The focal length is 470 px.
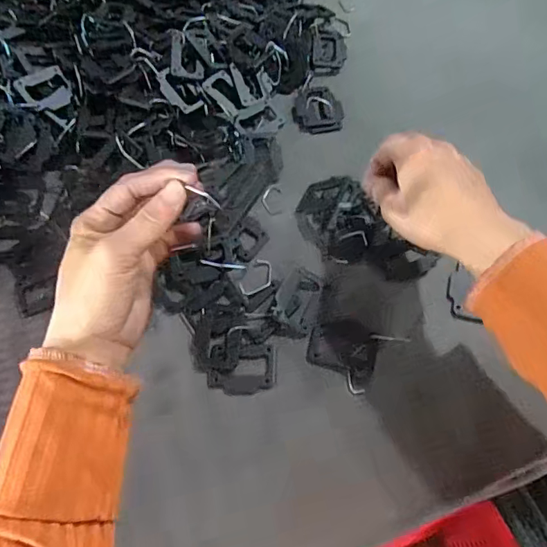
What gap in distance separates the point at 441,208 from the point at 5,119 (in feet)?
1.335

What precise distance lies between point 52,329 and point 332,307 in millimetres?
209

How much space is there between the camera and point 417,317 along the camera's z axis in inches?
14.96

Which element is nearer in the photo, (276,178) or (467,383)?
(467,383)

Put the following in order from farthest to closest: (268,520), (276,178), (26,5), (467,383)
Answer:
(26,5) > (276,178) > (467,383) > (268,520)

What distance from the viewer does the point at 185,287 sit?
0.396 m

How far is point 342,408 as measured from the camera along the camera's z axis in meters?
0.350

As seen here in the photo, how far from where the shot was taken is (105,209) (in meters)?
0.286

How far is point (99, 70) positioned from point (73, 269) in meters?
0.283

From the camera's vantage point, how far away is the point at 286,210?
1.418ft

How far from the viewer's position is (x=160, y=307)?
1.293ft

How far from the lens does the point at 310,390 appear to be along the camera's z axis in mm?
357

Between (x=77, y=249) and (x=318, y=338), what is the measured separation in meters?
0.190

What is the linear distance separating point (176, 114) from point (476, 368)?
36.6cm

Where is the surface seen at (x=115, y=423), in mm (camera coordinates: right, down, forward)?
(-89, 85, 265)

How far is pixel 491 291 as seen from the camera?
273 mm

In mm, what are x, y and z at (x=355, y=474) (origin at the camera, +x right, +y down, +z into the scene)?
(58, 143, 331)

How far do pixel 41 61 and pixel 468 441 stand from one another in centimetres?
52.5

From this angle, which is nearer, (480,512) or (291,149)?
(480,512)

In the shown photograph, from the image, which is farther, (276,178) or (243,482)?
(276,178)

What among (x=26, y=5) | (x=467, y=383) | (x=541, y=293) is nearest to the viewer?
(x=541, y=293)

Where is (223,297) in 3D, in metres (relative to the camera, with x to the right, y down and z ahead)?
(-0.042, 0.020, 0.395)

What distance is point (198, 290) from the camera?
0.396 meters
